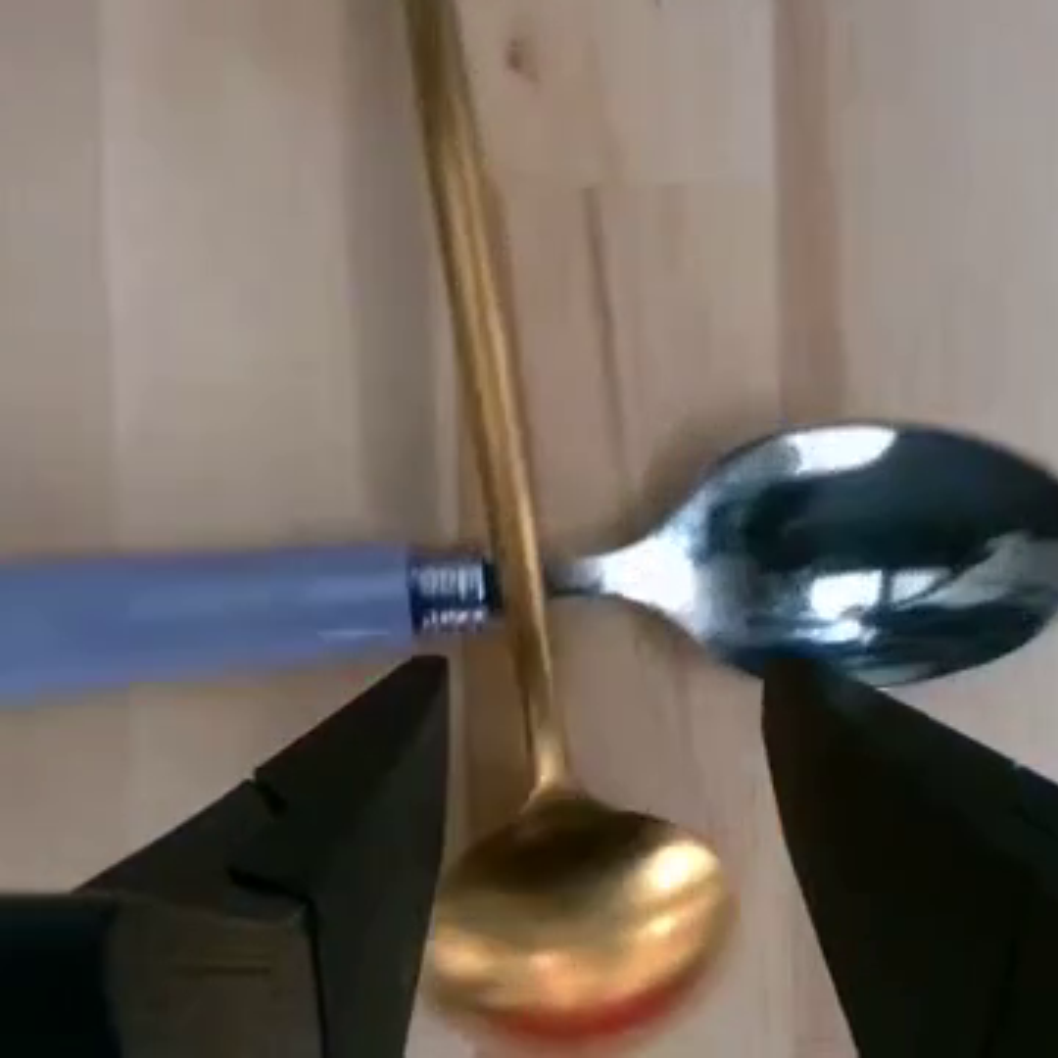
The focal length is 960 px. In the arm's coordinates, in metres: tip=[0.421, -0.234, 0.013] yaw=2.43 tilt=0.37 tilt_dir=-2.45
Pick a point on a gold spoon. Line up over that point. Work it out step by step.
Gold spoon: pixel (586, 906)
Going straight down, the gripper lands at: (594, 671)
Gap right in the image ≈ -0.003 m
Gap up in the image ≈ -0.025 m
Image right, in the arm's axes = (cos(yaw), sin(yaw)) = (cos(2.43), sin(2.43)) = (-0.757, 0.653)
Image up, in the arm's axes = (-sin(yaw), cos(yaw)) = (-0.653, -0.757)
Move = gap right × image right + gap up × image up = -0.003 × (-0.757, 0.653) + (-0.025) × (-0.653, -0.757) = (0.019, 0.017) m
Goal = tip + move = (0.421, -0.234) + (0.019, 0.017) = (0.440, -0.217) m
Distance to move = √(0.019² + 0.017²) = 0.025 m
Lined up before moving (within 0.02 m)? 0.025 ≥ 0.02, so no
